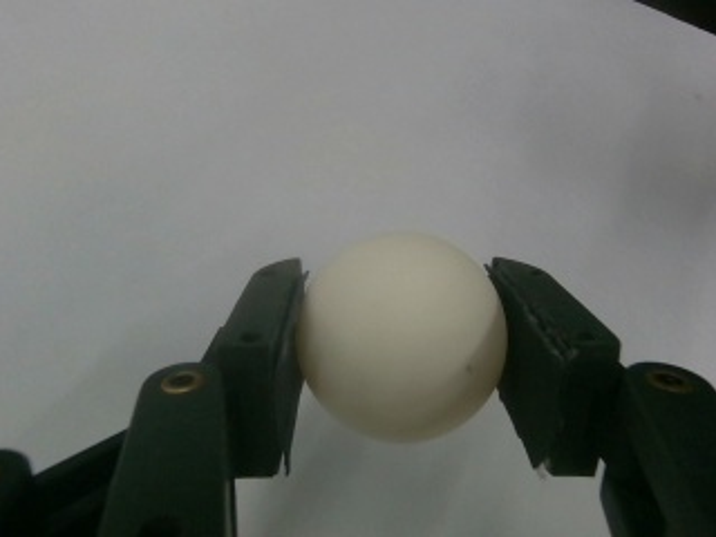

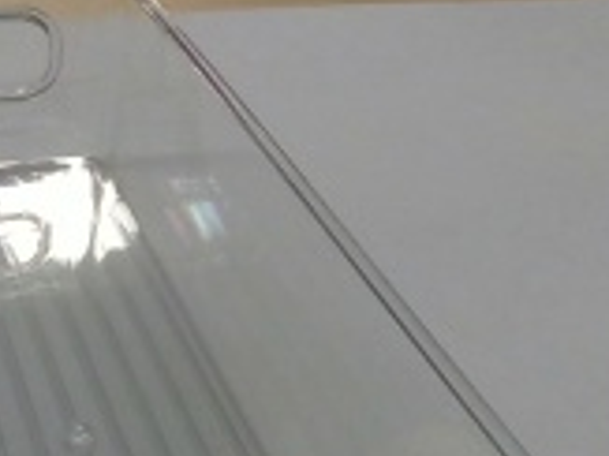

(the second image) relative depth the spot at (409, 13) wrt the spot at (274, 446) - 26.2 centimeters.
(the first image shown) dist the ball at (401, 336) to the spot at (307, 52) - 20.7 centimeters.
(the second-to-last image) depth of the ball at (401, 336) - 7.0 centimeters.
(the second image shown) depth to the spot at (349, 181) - 33.6 centimeters.
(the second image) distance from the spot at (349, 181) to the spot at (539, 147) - 10.8 centimeters.
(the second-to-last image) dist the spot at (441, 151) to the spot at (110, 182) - 13.6 centimeters.
